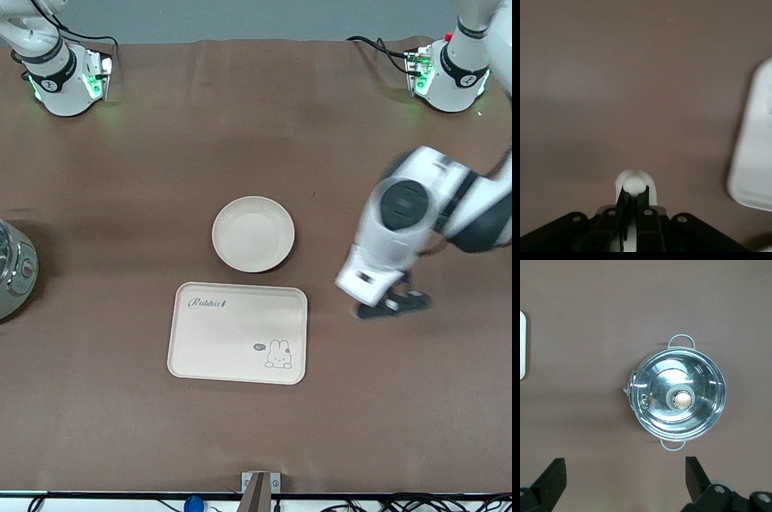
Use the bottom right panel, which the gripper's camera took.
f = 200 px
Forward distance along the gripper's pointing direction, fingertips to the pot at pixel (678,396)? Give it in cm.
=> roughly 30.5 centimeters
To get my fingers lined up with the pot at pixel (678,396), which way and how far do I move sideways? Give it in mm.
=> right: 104 millimeters
